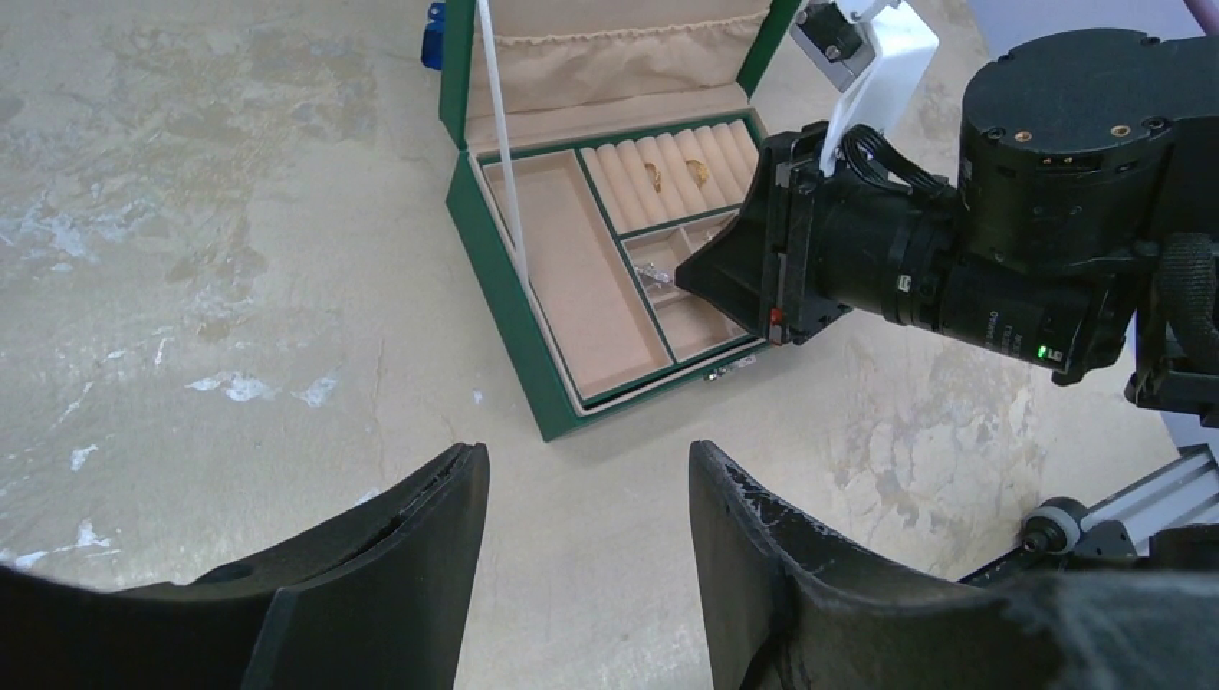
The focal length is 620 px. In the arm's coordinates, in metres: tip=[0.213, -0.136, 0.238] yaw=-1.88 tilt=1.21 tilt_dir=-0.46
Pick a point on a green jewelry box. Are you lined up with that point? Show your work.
Green jewelry box: pixel (633, 125)
Spot straight below the gripper: (453, 524)
Offset right in the image ≈ 0.085 m
Offset up in the image ≈ 0.251 m
Image right, in the arm's axes = (cos(yaw), sin(yaw)) = (cos(-1.88), sin(-1.88)) = (-0.304, -0.953)
Image up, in the arm's axes = (-sin(yaw), cos(yaw)) = (0.953, -0.304)
Move = offset right * image right + offset up * image up = 0.085 * (-0.304, -0.953) + 0.251 * (0.953, -0.304) = (0.213, -0.157) m
New position = tip + move = (0.213, -0.136) + (0.213, -0.157) = (0.426, -0.293) m
Length of the move = sqrt(0.213^2 + (-0.157)^2) = 0.265 m
Lined up (within 0.02 m)? 0.265 >= 0.02, so no
